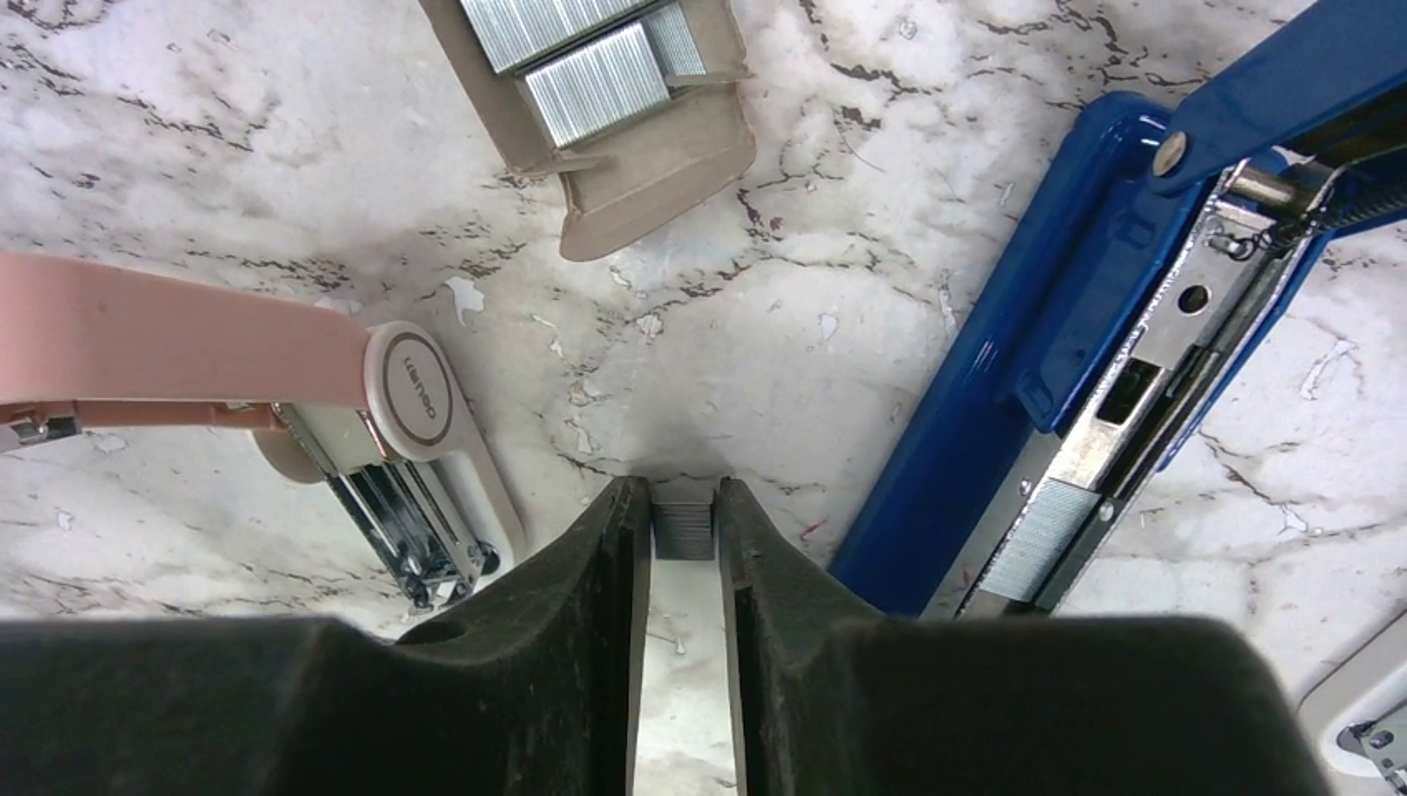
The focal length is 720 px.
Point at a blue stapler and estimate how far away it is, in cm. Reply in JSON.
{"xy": [1193, 203], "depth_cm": 9.1}
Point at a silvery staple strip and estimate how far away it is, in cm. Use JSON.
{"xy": [515, 42], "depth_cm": 10.8}
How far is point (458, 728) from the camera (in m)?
0.05
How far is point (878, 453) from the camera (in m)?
0.14
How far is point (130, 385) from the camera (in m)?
0.08
